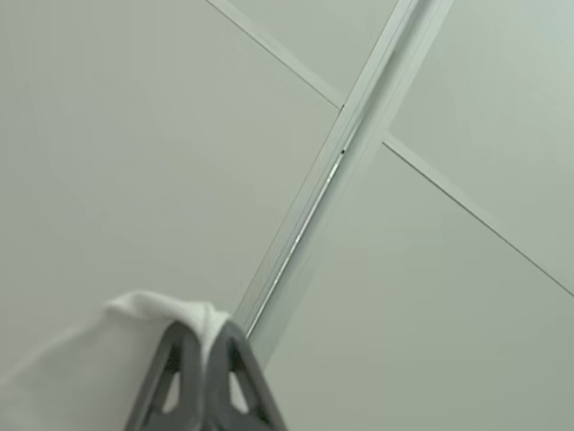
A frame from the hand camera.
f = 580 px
In camera coordinates, the surface at (499, 410) has a depth of 0.614 m.
In this image, the depth of the surface at (294, 235) is roughly 0.552 m.
Along the camera's viewing axis, the surface at (334, 191) is 0.583 m out.
The camera is separated from the surface at (545, 78) by 0.684 m.
From the viewpoint of this photo, the surface at (283, 155) is 0.544 m away.
